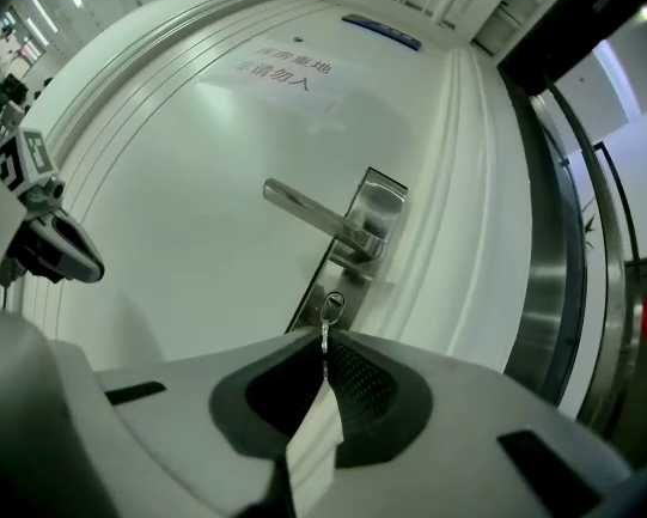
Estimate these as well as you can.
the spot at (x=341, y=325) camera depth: 0.206 m.
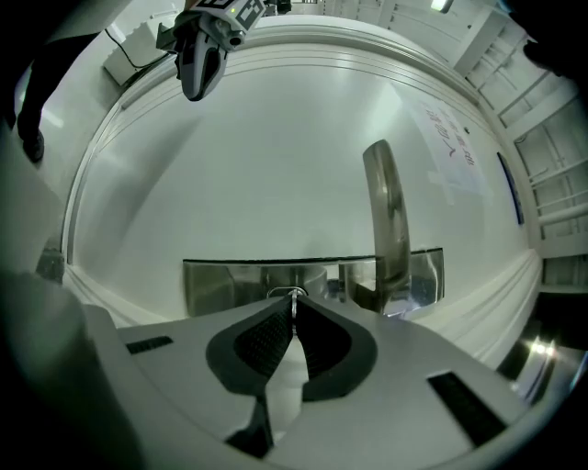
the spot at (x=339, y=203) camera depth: 0.140 m.
